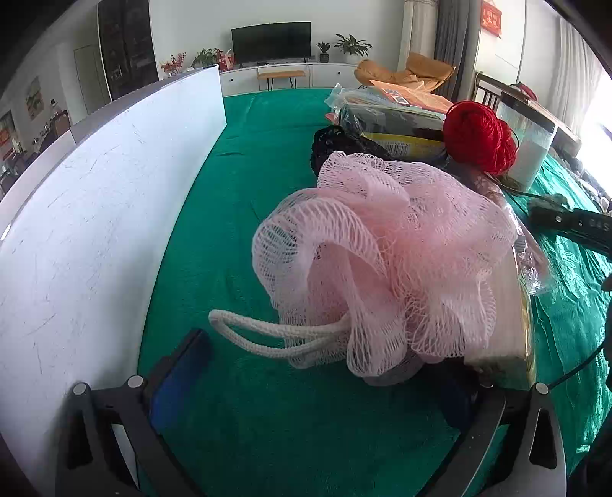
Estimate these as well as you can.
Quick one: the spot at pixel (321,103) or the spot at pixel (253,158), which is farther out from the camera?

The spot at pixel (321,103)

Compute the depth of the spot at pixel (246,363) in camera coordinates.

About 11.2 cm

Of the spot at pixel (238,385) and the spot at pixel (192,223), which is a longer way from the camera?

The spot at pixel (192,223)

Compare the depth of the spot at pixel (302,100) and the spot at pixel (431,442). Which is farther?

The spot at pixel (302,100)

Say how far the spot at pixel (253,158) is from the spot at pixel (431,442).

About 29.1 cm

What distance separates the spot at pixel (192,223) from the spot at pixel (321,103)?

About 33.8 cm

